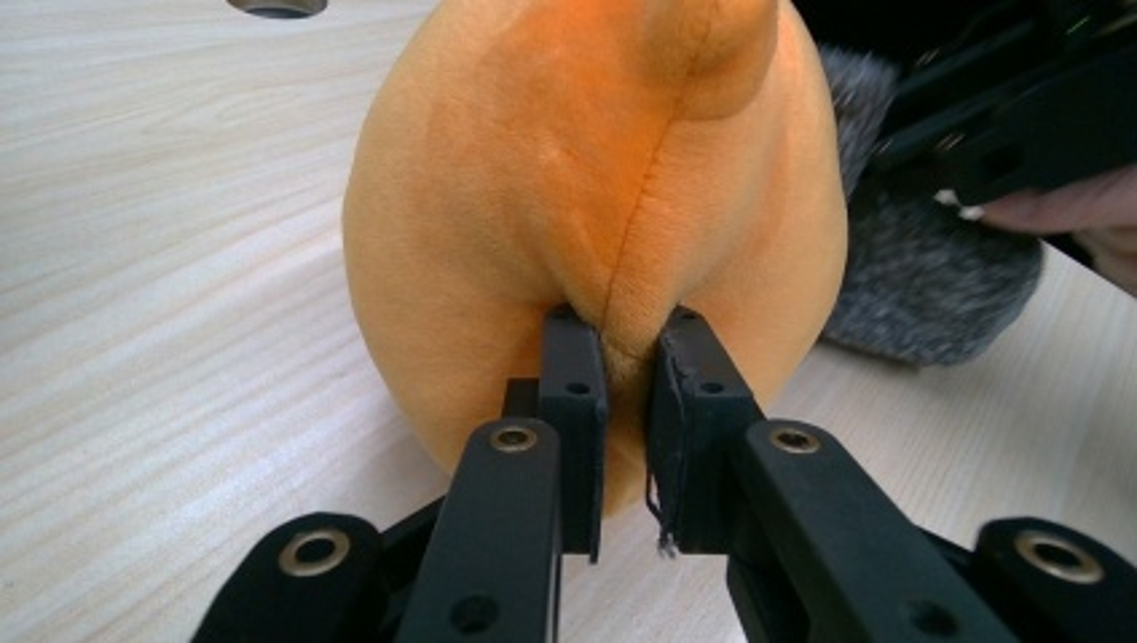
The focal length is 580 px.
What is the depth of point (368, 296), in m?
0.104
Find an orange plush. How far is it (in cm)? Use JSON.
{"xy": [593, 170], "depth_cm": 8.3}
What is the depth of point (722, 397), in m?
0.075
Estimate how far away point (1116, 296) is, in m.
0.306
